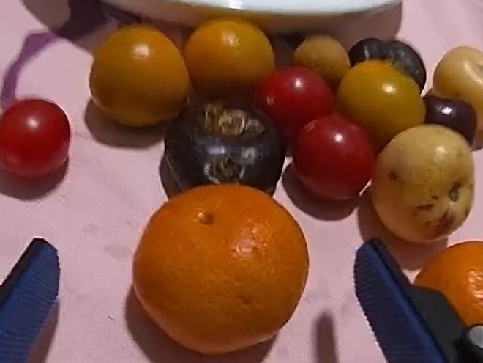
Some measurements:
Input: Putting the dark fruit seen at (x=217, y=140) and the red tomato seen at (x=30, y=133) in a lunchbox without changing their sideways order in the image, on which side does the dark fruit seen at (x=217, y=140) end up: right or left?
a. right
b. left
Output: a. right
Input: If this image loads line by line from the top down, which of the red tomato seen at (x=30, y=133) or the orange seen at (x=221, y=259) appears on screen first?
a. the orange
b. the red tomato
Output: b. the red tomato
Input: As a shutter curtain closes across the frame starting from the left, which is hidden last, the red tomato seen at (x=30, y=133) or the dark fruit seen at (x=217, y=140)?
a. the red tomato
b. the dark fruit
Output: b. the dark fruit
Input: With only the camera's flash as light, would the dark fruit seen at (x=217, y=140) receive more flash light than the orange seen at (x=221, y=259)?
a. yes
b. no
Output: b. no
